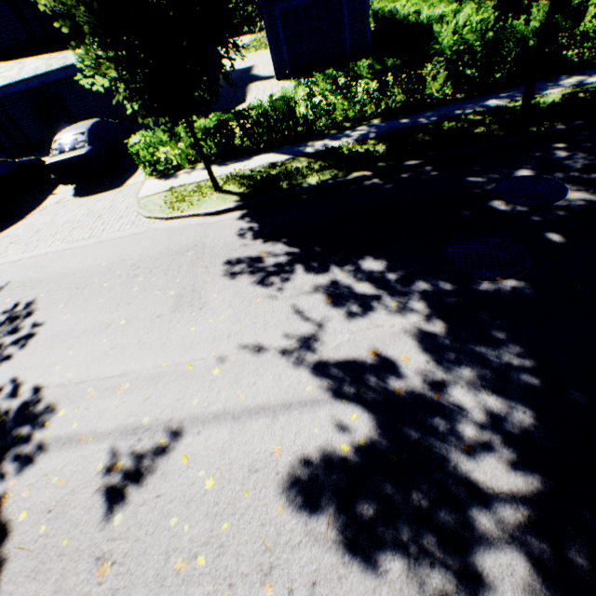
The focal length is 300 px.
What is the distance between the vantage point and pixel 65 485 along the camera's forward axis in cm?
364

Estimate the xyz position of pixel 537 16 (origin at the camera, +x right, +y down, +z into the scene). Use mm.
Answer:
(6614, -7769, 8219)

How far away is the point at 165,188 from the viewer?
928 centimetres

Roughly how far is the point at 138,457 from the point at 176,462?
21.5 inches

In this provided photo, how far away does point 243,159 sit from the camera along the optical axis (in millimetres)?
9539

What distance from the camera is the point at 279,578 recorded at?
2.63 m

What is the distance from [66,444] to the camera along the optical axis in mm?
4016

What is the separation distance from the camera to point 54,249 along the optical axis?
8172 mm

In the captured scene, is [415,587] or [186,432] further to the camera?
[186,432]

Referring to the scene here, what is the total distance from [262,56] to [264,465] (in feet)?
103

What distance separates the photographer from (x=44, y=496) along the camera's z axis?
360 centimetres

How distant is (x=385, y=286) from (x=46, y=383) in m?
5.70

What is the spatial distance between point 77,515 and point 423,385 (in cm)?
423

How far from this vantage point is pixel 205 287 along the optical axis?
569 centimetres

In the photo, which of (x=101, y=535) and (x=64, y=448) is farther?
(x=64, y=448)

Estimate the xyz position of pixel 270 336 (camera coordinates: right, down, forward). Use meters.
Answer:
(-0.42, 0.59, 4.52)

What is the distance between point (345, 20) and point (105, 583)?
21287 millimetres

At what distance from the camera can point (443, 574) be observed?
2439 mm

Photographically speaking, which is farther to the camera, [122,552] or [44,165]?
[44,165]

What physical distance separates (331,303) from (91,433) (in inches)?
150

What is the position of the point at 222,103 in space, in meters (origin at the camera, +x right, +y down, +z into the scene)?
(-4.11, -10.52, 16.14)

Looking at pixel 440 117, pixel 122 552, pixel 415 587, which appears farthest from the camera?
pixel 440 117

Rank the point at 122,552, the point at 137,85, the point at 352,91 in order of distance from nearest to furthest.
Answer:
the point at 122,552, the point at 137,85, the point at 352,91
